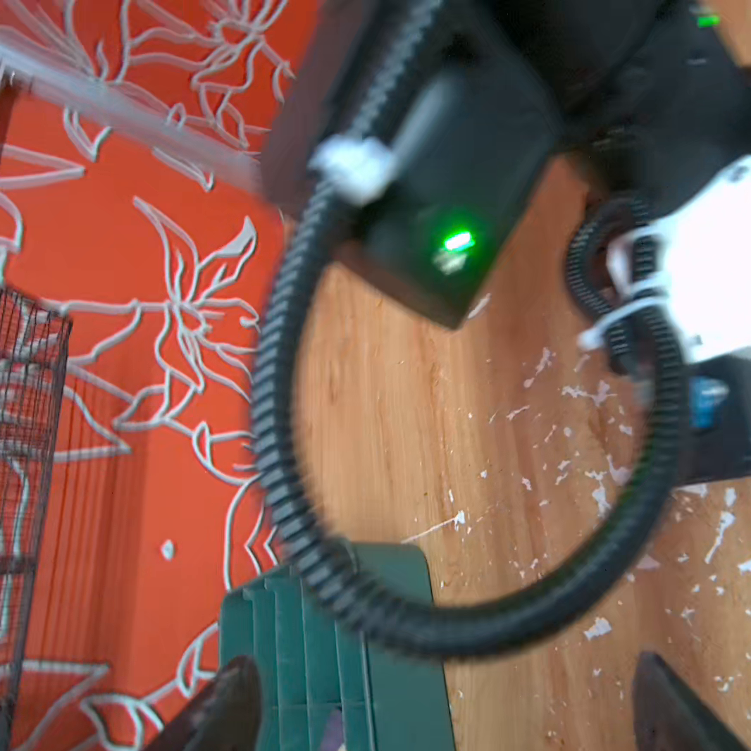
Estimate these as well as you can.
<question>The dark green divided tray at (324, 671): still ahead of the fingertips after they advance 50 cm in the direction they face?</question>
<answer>No.</answer>
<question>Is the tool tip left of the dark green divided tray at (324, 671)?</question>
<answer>No.</answer>
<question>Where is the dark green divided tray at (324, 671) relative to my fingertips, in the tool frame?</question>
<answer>Left by 10.2 cm, down by 30.8 cm and forward by 22.7 cm.</answer>
